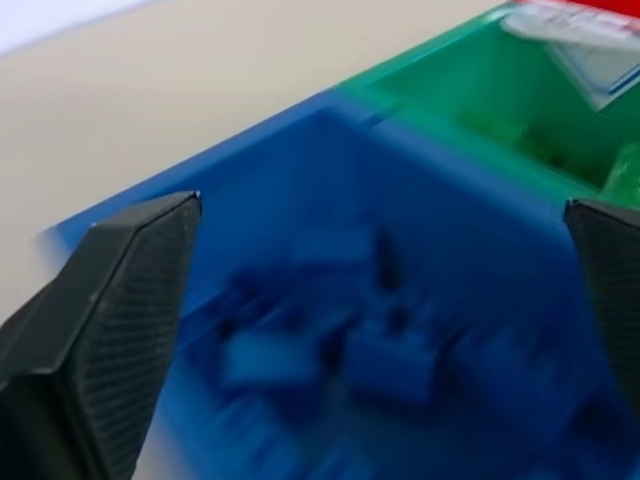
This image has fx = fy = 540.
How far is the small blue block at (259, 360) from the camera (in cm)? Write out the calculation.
Actual size ≈ 3.3 cm
Opposite edges: (224, 360), (319, 360)
Size in pixels = 319 - 224 = 95 px
Distance = focal length * actual size / size in pixels = 540 * 3.3 / 95 = 18.8 cm
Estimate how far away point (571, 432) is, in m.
0.16
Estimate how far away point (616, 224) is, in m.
0.08
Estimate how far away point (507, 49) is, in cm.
27.0
